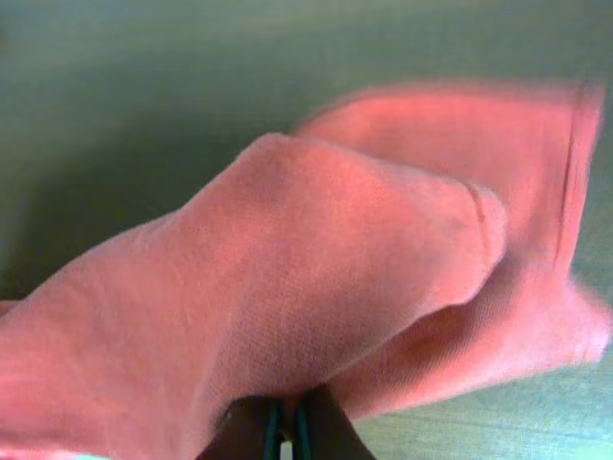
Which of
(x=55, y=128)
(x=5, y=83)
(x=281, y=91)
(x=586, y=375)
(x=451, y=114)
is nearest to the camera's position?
(x=586, y=375)

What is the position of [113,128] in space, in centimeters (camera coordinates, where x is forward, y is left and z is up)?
(43.9, 21.1, 11.1)

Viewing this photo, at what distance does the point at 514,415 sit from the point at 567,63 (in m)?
0.277

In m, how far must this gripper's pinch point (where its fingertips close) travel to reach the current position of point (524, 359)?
0.259

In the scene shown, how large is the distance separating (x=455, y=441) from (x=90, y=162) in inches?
16.90

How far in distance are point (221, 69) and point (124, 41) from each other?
0.454 ft

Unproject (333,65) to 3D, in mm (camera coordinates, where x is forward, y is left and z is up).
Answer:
(393, -25, 155)

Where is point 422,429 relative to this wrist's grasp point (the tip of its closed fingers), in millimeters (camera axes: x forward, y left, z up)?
(210, -89, -111)

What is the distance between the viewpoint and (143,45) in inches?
17.93

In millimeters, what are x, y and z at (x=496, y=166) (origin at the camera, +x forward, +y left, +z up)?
(329, -147, 49)

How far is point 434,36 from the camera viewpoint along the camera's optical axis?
37.6 cm

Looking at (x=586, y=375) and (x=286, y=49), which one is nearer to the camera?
(x=586, y=375)

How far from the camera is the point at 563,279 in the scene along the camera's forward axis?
304mm

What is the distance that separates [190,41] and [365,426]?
0.411 m

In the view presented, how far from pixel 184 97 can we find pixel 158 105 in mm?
31

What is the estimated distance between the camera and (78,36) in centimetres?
48.4

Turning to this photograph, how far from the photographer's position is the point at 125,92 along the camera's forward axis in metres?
0.446

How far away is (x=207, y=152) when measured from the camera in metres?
0.404

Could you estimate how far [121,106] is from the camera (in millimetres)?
443

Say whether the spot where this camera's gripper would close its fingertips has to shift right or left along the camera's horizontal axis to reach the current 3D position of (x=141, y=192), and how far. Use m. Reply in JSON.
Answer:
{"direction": "left", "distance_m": 0.163}

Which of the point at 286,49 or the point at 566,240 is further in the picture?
the point at 286,49

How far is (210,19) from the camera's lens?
1.446 ft

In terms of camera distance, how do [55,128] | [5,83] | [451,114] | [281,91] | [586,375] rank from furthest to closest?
[5,83]
[55,128]
[281,91]
[451,114]
[586,375]

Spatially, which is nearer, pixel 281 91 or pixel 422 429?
pixel 422 429

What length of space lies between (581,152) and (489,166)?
0.068 metres

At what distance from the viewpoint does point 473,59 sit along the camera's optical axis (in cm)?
36.3

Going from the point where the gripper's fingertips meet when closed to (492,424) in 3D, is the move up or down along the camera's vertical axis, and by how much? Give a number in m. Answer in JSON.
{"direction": "down", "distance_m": 0.102}
